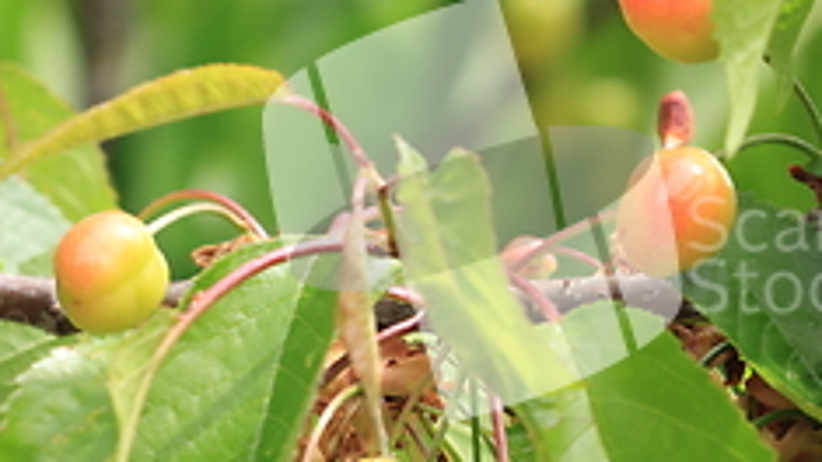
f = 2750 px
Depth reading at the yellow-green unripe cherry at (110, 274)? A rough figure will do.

Estimated at 42 centimetres.

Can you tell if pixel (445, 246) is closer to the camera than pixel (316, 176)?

yes

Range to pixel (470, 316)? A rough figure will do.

Roughly 38 centimetres from the viewpoint.

